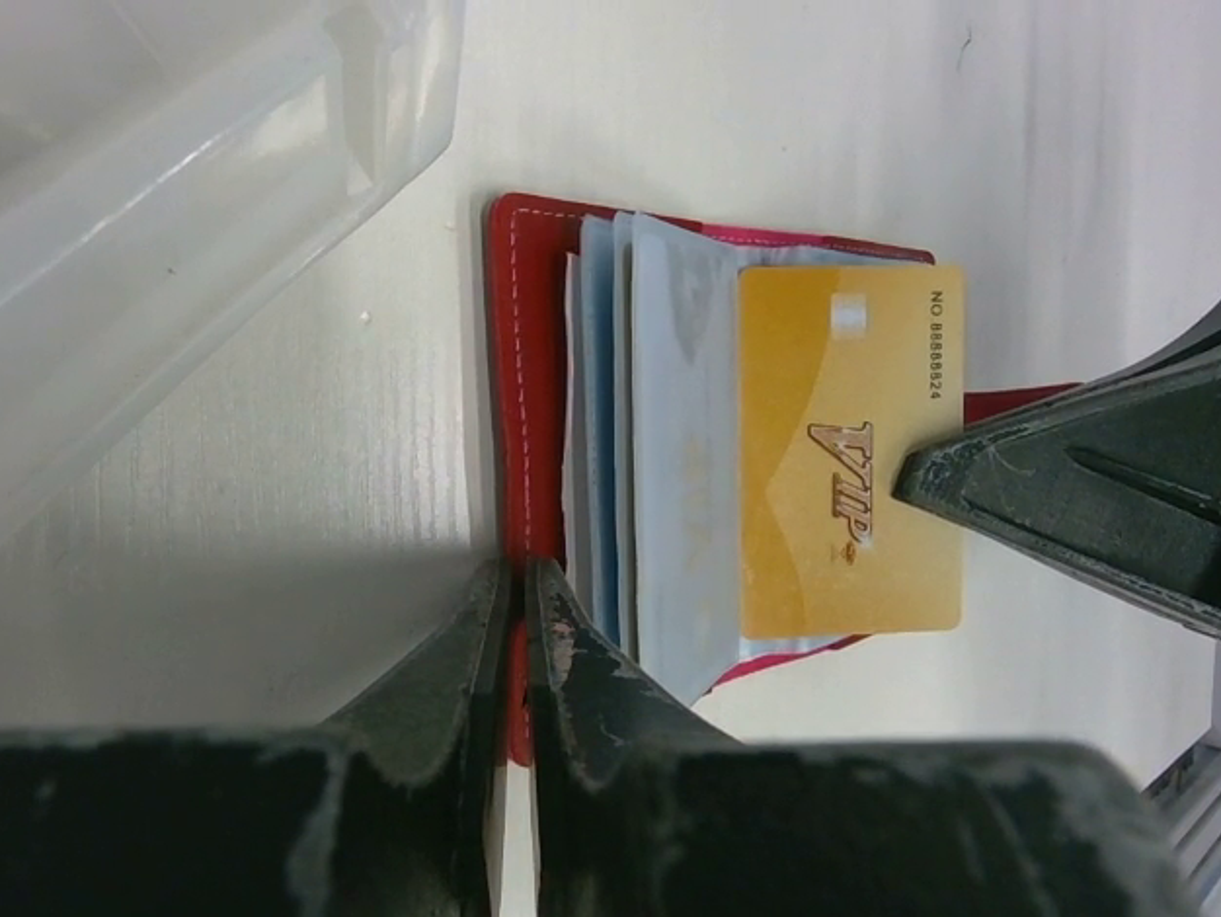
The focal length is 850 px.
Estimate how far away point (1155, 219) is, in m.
0.384
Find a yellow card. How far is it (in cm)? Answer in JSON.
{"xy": [851, 330], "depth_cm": 18.4}
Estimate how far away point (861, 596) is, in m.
0.191
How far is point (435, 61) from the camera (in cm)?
13.7
